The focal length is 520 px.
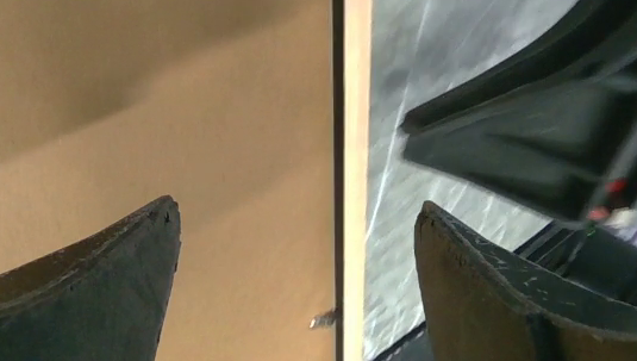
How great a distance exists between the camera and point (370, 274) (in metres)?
0.335

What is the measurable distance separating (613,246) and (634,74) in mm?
355

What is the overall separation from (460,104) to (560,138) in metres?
0.044

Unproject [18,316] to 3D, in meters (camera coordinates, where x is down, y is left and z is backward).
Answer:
(0.018, 0.040, -0.070)

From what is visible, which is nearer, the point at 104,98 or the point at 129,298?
the point at 129,298

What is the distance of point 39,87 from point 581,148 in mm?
206

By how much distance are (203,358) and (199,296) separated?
41 mm

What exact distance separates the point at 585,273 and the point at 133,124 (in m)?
0.450

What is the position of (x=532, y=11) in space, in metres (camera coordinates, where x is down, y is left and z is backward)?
(-0.108, -0.137, -0.321)

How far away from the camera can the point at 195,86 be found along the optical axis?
20.3cm

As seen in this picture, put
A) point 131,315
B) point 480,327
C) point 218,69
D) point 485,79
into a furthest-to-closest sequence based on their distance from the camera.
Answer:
point 485,79 > point 218,69 > point 131,315 > point 480,327

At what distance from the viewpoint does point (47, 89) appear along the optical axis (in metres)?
0.170

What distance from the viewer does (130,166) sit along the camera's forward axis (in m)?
0.201

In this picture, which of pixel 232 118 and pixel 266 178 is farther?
pixel 266 178

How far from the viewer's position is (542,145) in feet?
0.700

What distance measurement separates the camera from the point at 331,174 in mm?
267

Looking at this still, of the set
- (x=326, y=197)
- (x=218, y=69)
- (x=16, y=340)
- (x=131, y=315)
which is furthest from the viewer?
(x=326, y=197)

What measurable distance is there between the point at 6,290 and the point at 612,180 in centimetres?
20.8

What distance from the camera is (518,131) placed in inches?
8.35

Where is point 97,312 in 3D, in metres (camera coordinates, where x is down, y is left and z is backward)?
(0.024, 0.040, -0.094)

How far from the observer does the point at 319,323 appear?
0.312m

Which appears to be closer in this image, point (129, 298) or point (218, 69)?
point (129, 298)

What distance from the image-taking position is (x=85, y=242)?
0.106 meters
